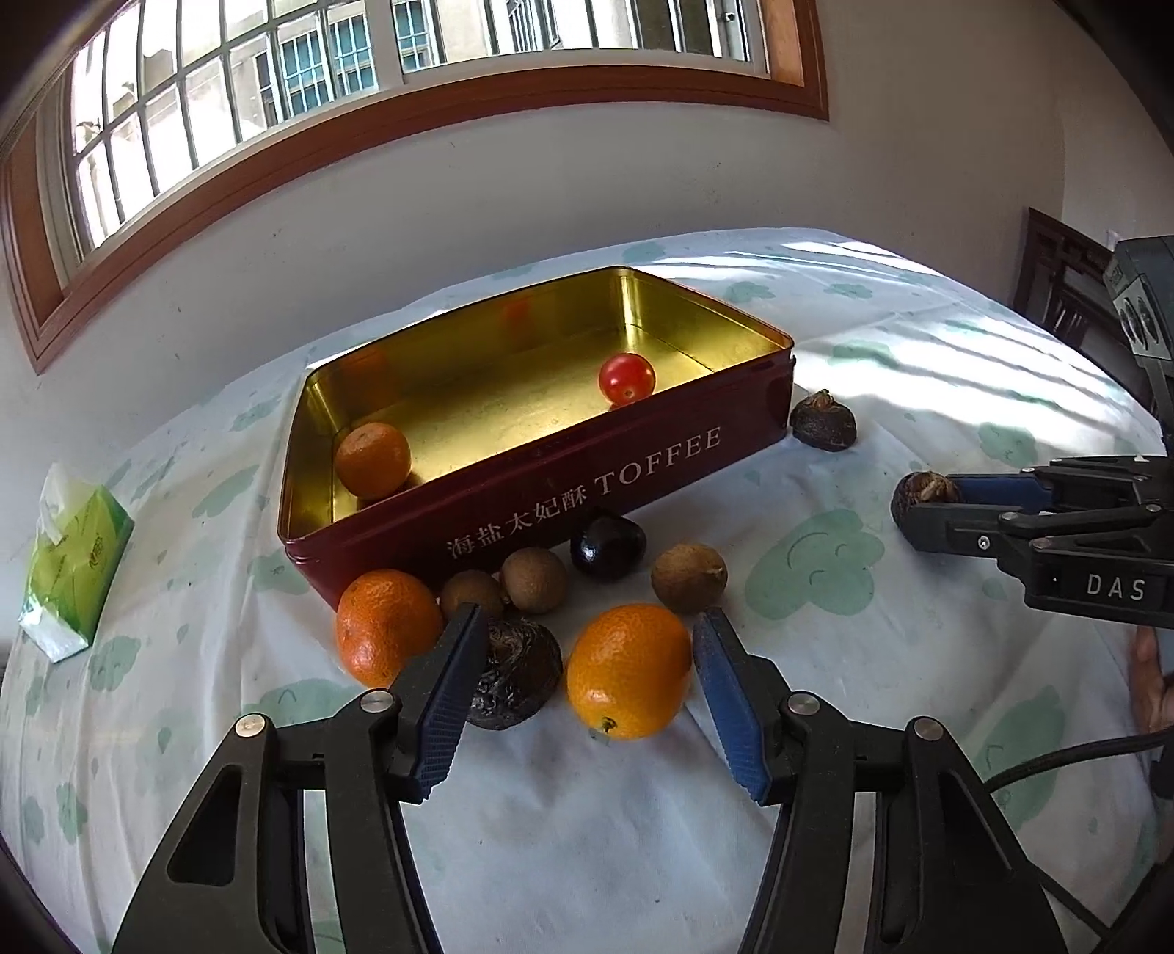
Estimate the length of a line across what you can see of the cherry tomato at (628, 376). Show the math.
Actual size ≈ 3.0 cm
Opposite edges: (599, 388), (652, 367)
Size in the image = √((652 - 599)² + (388 - 367)²) = 57 px
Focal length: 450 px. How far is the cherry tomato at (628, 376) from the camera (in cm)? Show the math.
Depth = focal length × actual size / size in the image = 450 × 3.0 / 57 = 23.7 cm
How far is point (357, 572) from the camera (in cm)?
14.6
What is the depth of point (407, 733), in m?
0.07
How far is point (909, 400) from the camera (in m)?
0.22
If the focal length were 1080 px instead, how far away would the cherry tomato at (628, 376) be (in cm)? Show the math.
Depth = focal length × actual size / size in the image = 1080 × 3.0 / 57 = 56.8 cm
